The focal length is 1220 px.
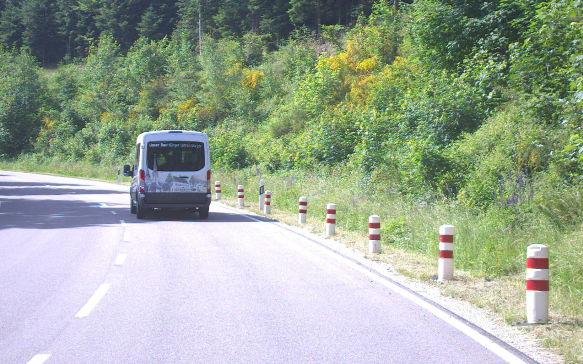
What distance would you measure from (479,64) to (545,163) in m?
13.8

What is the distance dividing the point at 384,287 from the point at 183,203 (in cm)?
1778

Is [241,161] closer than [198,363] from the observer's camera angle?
No

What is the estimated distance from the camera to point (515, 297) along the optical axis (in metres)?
13.5

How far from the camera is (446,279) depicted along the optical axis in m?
15.7

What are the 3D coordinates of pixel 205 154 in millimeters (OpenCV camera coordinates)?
(-2318, -736, 32662)

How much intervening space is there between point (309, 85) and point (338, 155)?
26511 millimetres

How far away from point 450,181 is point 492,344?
1962 cm

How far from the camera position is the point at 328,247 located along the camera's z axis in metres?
22.6

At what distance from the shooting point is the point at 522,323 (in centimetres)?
1143

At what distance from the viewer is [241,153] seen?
61.7 m

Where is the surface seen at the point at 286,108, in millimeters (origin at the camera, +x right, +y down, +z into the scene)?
(-354, -4677, 78223)

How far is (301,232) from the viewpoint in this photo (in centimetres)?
2716

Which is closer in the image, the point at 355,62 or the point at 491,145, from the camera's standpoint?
the point at 491,145

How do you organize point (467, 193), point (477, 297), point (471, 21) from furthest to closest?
point (471, 21) → point (467, 193) → point (477, 297)

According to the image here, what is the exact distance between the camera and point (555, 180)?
74.7 ft

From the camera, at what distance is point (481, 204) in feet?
89.2

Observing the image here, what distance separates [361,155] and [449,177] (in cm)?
1598

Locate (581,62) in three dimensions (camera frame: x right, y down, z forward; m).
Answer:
(6.14, -2.52, 25.77)

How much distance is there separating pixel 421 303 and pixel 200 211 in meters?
20.6

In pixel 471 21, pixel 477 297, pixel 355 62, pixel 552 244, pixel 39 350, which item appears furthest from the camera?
pixel 355 62

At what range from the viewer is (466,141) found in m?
30.2

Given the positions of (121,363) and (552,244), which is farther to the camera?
(552,244)
